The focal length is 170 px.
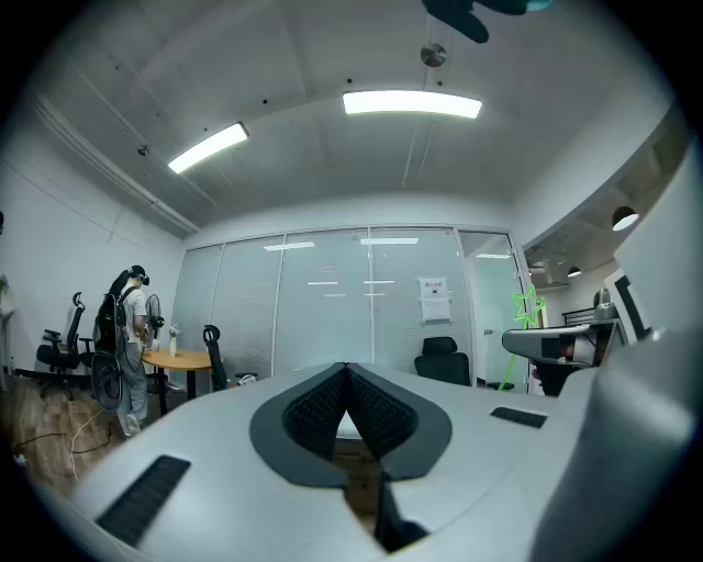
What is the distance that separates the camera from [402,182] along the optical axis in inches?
81.27

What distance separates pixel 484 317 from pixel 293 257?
2.988 m

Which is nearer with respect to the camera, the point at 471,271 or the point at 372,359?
the point at 372,359

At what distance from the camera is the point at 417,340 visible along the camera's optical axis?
1.619 meters

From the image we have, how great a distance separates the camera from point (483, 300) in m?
2.221

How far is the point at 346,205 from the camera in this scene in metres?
2.158

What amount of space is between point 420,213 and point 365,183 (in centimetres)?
91.4

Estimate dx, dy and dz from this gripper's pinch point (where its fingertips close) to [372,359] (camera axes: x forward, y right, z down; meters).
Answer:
(1.499, 0.225, 0.757)

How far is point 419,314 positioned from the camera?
169.3 centimetres

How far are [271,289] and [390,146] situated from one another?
8.686 ft

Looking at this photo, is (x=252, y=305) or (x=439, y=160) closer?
(x=252, y=305)

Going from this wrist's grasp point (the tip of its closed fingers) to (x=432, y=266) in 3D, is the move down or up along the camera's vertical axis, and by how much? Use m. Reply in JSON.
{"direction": "up", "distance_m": 0.228}

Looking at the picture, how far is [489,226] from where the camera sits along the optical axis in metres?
1.867

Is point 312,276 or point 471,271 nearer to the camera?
point 312,276

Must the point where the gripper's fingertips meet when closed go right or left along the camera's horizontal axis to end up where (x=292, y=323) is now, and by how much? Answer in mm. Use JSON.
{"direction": "left", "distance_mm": 660}

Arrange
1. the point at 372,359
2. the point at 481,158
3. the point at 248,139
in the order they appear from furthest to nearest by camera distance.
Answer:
the point at 481,158 > the point at 248,139 > the point at 372,359

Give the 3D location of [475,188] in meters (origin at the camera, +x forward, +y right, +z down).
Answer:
(2.050, 1.963, -1.465)

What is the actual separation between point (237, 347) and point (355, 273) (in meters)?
1.745

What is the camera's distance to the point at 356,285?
6.037 ft

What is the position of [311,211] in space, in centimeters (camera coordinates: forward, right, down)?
(219.4, -54.4, -98.0)

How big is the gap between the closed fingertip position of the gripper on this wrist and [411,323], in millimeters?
1739

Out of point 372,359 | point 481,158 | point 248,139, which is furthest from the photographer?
point 481,158

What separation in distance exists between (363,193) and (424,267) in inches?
52.28

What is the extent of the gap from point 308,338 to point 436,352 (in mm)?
1339

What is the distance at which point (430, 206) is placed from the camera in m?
2.032

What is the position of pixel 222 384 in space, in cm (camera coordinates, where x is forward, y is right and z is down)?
(109.3, -111.2, 90.5)

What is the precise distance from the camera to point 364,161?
7.648ft
